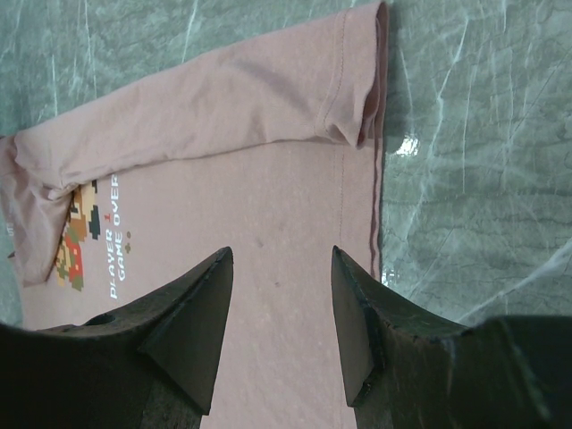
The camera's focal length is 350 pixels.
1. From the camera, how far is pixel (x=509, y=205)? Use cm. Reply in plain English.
I'd estimate 16.2cm.
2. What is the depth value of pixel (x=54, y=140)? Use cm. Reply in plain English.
44.2cm, roughly.
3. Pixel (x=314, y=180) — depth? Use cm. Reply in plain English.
It's roughly 22.2cm from the lens.
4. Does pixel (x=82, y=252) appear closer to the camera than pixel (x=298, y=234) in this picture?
No.
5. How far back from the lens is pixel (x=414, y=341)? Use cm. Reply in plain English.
Roughly 4.6cm.
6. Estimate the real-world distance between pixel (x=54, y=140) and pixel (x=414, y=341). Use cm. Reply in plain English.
Best guess: 52.0cm.
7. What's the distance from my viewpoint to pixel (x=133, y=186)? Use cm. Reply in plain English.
About 34.9cm from the camera.
